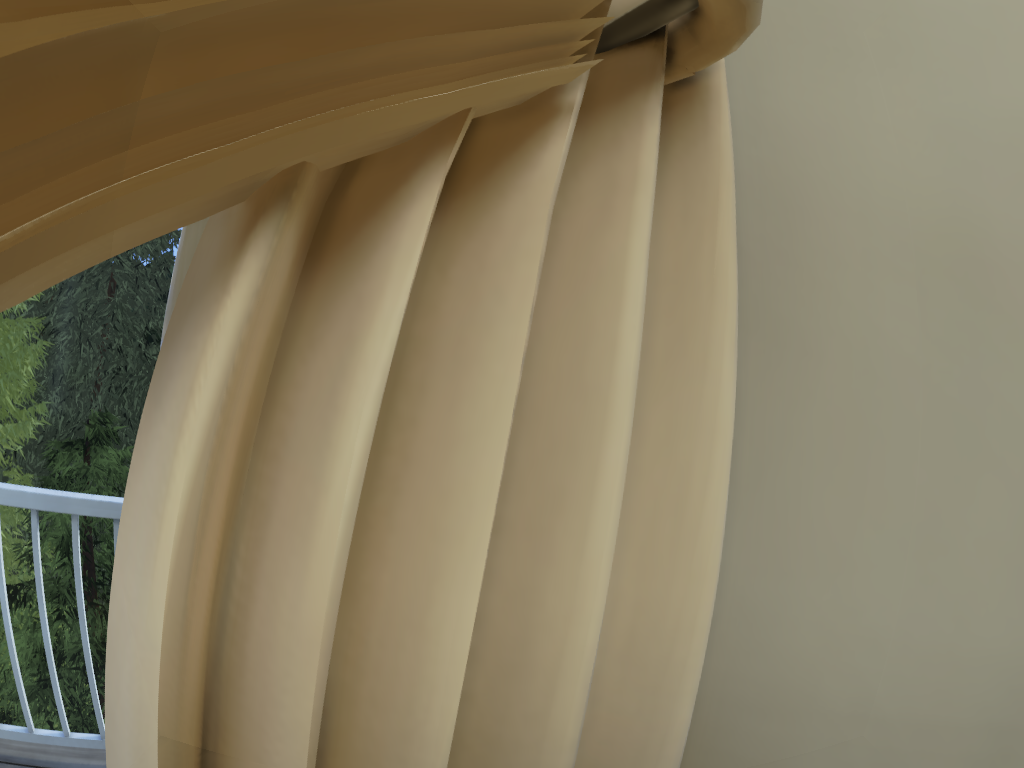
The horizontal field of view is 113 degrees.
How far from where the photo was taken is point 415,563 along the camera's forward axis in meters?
0.123

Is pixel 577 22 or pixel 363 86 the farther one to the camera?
pixel 577 22

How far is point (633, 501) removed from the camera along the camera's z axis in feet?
0.604

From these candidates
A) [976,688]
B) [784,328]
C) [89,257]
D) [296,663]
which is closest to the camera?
[89,257]

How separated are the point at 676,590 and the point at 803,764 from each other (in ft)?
0.408

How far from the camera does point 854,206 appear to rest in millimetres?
190

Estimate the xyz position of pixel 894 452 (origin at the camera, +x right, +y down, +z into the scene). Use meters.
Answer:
(0.154, 0.028, 0.169)

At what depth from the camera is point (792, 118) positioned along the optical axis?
8.50 inches

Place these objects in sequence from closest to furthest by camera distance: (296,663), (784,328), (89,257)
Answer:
(89,257) < (296,663) < (784,328)

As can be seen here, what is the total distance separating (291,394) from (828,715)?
9.63 inches

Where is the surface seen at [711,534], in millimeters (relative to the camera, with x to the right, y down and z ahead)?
(71, 53, 170)

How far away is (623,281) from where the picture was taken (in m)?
0.146

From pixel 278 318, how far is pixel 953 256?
9.50 inches

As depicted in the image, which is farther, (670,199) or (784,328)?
(784,328)

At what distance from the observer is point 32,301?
6285mm

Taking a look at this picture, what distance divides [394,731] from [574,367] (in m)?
0.115

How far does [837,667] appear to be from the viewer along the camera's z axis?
170 millimetres

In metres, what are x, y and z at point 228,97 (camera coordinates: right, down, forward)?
(-0.045, -0.045, 0.065)

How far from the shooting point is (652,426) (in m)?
0.183

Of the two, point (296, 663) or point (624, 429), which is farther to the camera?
point (624, 429)

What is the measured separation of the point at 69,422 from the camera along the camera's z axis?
6.221 m

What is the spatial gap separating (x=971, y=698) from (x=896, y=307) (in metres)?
0.163
